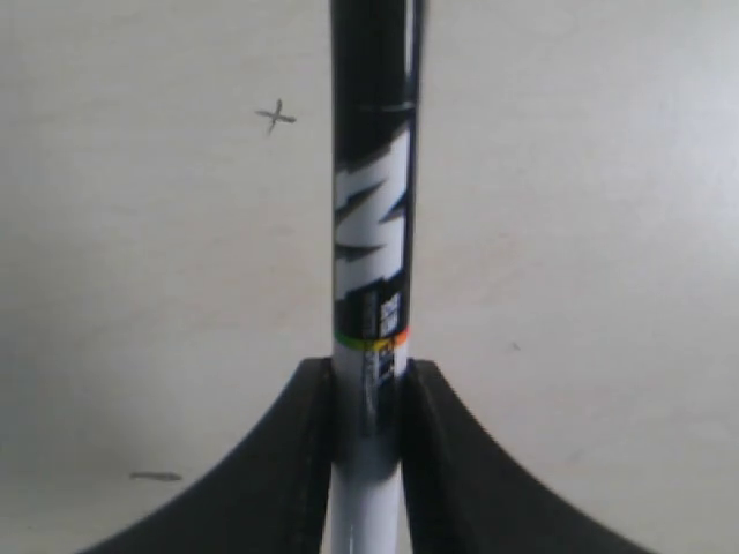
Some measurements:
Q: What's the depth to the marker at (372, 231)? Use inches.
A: Approx. 3.3 inches
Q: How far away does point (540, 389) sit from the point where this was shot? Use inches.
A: Approx. 7.1 inches
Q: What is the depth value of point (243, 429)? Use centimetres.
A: Approx. 15.4 centimetres
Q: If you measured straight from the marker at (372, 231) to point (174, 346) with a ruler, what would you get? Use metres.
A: Approx. 0.081 metres
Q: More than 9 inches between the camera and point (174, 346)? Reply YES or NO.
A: NO
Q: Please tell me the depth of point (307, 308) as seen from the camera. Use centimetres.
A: Approx. 15.1 centimetres
